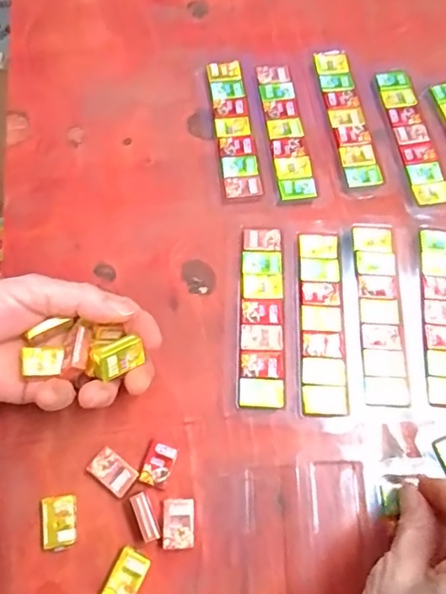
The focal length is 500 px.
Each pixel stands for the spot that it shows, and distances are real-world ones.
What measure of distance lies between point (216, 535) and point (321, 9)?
416 mm

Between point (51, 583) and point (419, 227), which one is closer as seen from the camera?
point (51, 583)

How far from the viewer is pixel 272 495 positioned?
0.930 feet

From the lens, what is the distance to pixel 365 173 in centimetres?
35.5

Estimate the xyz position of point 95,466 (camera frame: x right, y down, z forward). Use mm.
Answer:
(-72, 95, 279)

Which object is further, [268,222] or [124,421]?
[268,222]

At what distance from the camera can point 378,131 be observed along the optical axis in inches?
14.71

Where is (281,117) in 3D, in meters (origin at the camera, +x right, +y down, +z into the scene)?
(0.044, -0.135, 0.371)

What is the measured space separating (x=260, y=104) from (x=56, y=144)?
6.13 inches

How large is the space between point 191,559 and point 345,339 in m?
0.155

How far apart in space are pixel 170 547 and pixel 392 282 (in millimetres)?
210

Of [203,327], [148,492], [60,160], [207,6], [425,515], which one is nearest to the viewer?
[425,515]

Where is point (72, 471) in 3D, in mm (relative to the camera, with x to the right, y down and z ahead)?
(-86, 100, 285)

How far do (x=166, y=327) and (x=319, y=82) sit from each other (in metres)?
0.229

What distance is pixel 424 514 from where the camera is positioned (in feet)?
0.834

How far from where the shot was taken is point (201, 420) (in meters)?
0.299

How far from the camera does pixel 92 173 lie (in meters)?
0.358

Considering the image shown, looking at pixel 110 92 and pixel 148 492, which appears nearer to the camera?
pixel 148 492

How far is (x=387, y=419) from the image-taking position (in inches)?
11.73

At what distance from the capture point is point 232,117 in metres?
0.367

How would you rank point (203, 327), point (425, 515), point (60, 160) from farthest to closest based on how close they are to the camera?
point (60, 160)
point (203, 327)
point (425, 515)

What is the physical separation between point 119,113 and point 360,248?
20.9cm

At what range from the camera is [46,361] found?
26.7 cm
